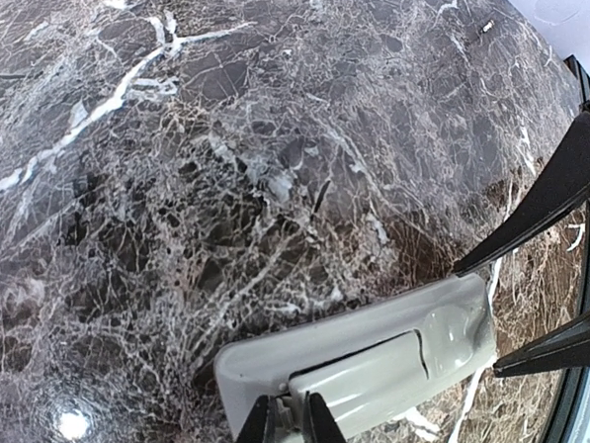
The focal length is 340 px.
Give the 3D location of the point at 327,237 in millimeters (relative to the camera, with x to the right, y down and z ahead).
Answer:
(14, 7, 145)

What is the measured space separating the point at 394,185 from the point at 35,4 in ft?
0.743

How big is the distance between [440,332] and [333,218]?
0.067m

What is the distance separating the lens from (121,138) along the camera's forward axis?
0.415 feet

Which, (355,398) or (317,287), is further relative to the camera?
(317,287)

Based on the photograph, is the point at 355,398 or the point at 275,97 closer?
the point at 355,398

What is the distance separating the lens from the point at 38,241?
0.346ft

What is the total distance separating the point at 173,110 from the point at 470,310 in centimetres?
15.8

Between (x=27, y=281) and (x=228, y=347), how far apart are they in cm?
8.3

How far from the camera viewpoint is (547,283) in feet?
0.638

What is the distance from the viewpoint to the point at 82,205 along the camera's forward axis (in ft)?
0.377

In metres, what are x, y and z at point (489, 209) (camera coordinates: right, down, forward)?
(0.120, -0.008, 0.187)

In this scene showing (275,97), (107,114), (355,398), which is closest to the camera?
(355,398)

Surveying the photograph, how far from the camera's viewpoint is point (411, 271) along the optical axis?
0.156 meters

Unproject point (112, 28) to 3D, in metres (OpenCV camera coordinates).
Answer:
(-0.092, -0.100, 0.137)

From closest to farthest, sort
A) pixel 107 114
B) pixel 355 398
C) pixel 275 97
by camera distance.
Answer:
pixel 355 398
pixel 107 114
pixel 275 97

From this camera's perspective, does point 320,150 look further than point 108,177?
Yes

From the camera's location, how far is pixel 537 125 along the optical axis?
9.48 inches

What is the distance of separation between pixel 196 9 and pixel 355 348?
0.182 meters

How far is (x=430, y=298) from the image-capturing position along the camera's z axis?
0.437ft

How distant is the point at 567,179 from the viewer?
86 millimetres

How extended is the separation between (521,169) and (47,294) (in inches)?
11.46

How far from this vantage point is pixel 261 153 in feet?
0.476
